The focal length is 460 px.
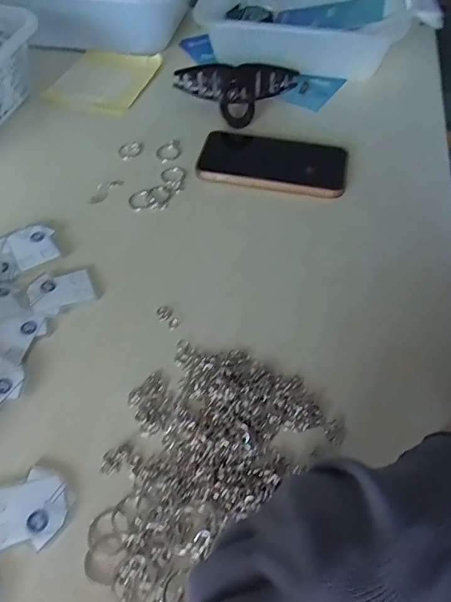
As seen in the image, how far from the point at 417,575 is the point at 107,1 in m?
0.661

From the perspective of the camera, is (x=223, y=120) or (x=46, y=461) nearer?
(x=46, y=461)

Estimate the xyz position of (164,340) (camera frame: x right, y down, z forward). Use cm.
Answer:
(-4.6, 3.0, 34.9)

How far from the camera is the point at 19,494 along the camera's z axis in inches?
10.99

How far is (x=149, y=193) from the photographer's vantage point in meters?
0.448

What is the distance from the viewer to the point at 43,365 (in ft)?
1.091

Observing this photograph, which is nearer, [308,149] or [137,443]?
[137,443]

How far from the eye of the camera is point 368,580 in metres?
0.156

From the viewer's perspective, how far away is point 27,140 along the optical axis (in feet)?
1.754

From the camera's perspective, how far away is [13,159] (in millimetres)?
514

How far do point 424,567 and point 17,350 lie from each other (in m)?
0.289

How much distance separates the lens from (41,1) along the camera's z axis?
57.9cm

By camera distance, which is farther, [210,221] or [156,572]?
[210,221]

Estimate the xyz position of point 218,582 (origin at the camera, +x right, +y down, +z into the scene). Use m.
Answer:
(-0.003, 0.106, 0.174)

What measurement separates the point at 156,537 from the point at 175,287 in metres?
0.257

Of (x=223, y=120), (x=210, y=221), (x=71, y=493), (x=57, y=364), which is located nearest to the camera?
(x=71, y=493)

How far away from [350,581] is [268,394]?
0.539 ft

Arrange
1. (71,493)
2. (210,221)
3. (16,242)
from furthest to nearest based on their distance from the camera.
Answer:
1. (210,221)
2. (16,242)
3. (71,493)

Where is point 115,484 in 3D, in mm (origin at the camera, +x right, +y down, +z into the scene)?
(-68, 112, 284)

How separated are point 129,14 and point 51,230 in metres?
0.352

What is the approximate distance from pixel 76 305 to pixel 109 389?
81 millimetres

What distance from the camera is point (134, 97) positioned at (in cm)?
56.4

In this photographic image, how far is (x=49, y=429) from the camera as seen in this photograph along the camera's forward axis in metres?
0.303
